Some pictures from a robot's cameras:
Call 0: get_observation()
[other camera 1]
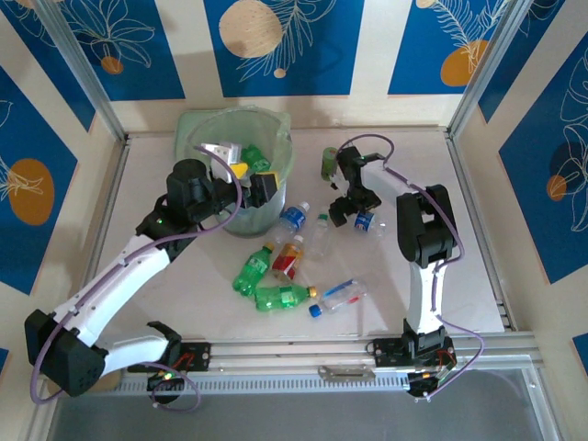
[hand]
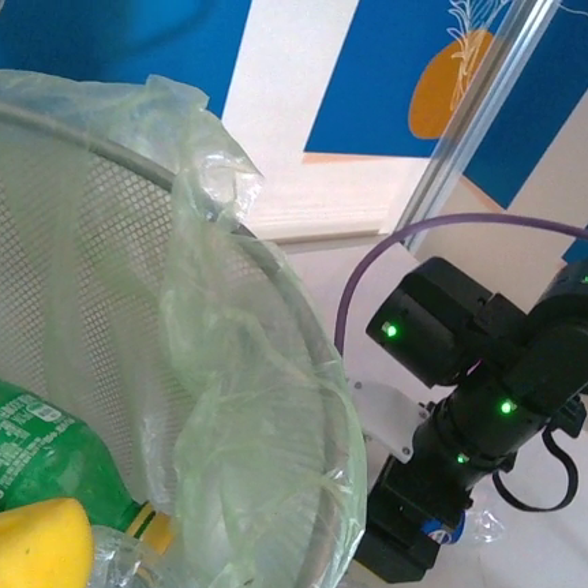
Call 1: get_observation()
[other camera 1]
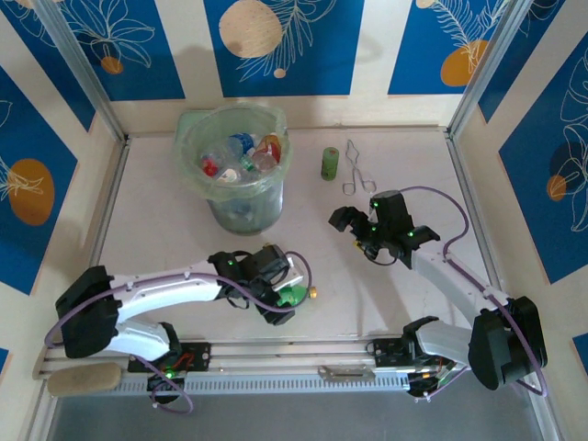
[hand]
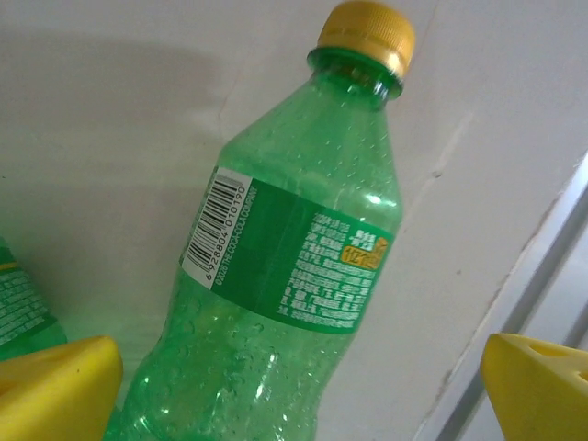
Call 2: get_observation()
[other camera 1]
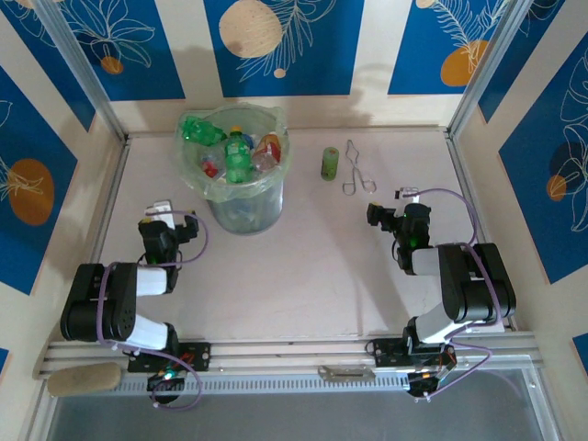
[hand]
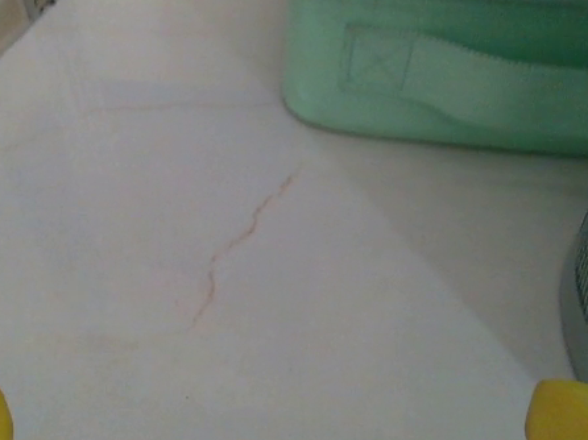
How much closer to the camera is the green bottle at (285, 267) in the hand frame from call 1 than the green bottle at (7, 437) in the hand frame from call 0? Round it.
5 inches
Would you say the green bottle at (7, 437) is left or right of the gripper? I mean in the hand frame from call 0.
Left
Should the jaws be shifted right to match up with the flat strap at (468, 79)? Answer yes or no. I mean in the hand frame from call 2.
Yes
